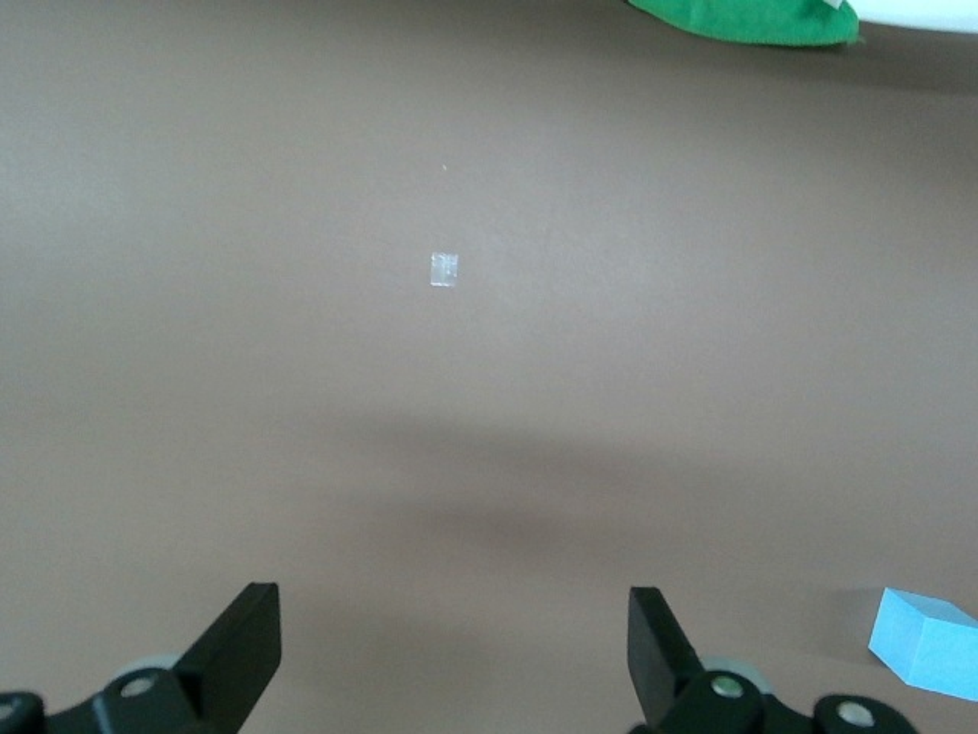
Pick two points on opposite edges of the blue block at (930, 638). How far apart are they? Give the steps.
Actual size ≈ 8.1 cm
Endpoints: (919, 687), (940, 600)
Size in pixels = sqrt((940 - 919)^2 + (687 - 600)^2) = 89 px
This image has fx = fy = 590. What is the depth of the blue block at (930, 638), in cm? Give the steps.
Distance from the camera = focal length * actual size / size in pixels = 590 * 8.1 / 89 = 53.7 cm
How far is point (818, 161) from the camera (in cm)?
52.0
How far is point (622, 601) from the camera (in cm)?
56.5
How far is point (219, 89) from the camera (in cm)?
55.7
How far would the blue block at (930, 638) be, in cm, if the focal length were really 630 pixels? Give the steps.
Distance from the camera = focal length * actual size / size in pixels = 630 * 8.1 / 89 = 57.3 cm
